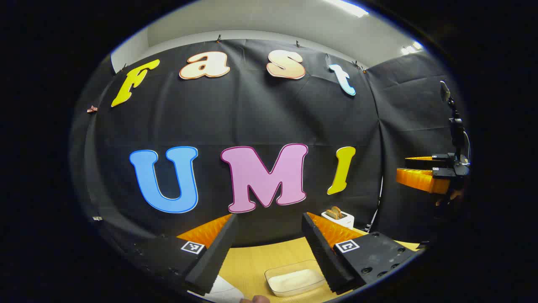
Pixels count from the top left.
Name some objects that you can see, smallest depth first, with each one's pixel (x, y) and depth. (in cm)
- pink letter M: [247, 170]; 48.9 cm
- white toaster: [347, 220]; 51.1 cm
- black curtain: [331, 110]; 53.5 cm
- yellow letter I: [344, 155]; 55.3 cm

